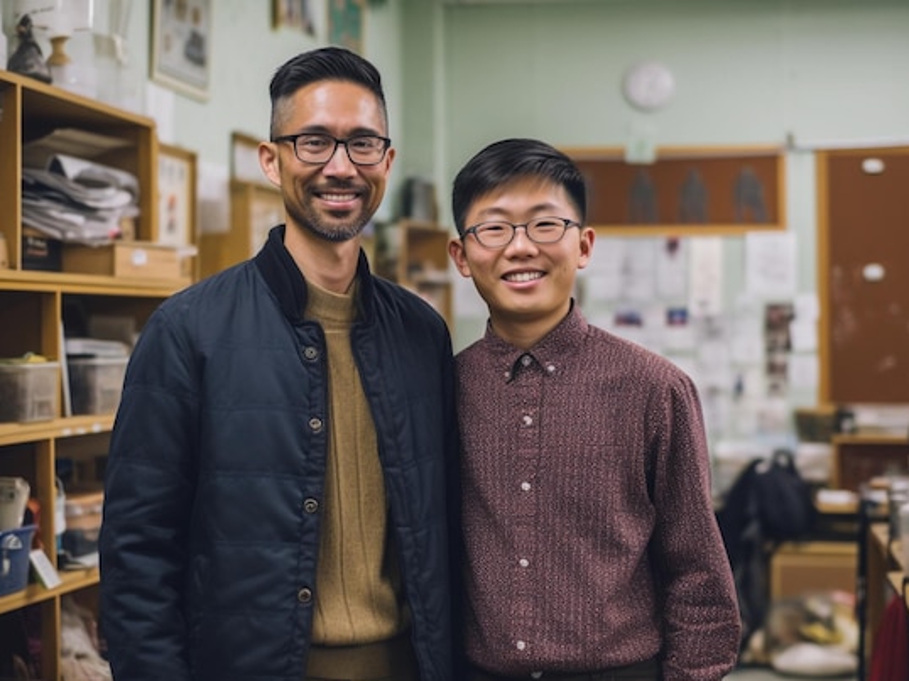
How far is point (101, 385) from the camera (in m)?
2.529
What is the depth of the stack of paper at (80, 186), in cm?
253.7
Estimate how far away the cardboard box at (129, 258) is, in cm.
254.9
